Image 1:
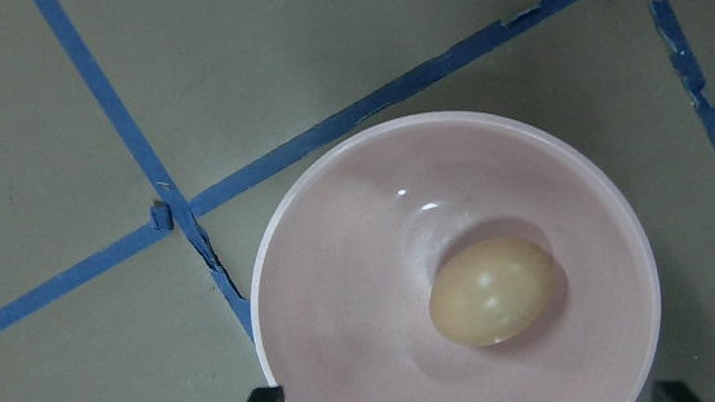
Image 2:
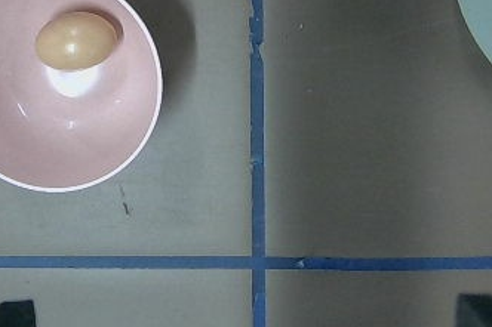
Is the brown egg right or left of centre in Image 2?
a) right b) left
b) left
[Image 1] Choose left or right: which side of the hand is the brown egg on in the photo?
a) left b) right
b) right
